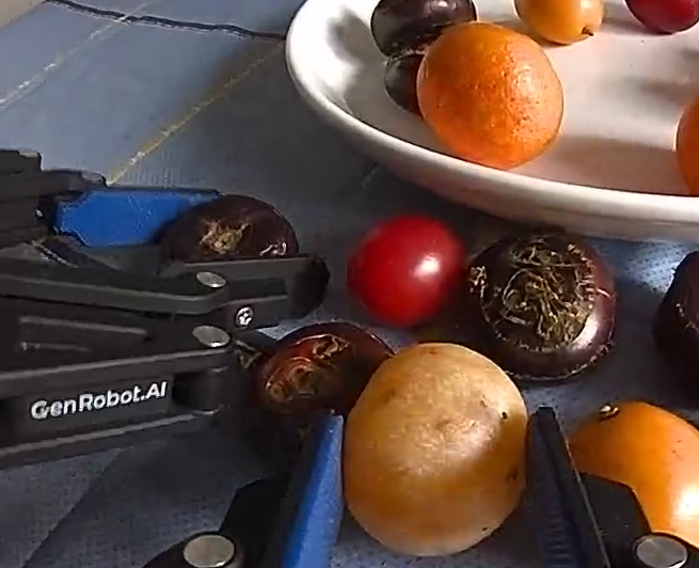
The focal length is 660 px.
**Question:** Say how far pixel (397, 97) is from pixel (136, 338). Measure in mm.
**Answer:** About 153 millimetres

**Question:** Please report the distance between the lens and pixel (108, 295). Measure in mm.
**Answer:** About 127 millimetres

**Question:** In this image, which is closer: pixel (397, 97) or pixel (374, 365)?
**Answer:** Pixel (374, 365)

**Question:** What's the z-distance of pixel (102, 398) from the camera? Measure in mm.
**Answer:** About 108 millimetres

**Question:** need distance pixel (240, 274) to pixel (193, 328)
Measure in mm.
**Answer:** About 36 millimetres

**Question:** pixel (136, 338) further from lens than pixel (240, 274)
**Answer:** No

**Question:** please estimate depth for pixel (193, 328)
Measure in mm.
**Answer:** About 130 millimetres

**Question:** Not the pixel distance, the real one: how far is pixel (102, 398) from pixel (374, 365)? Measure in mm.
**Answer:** About 62 millimetres

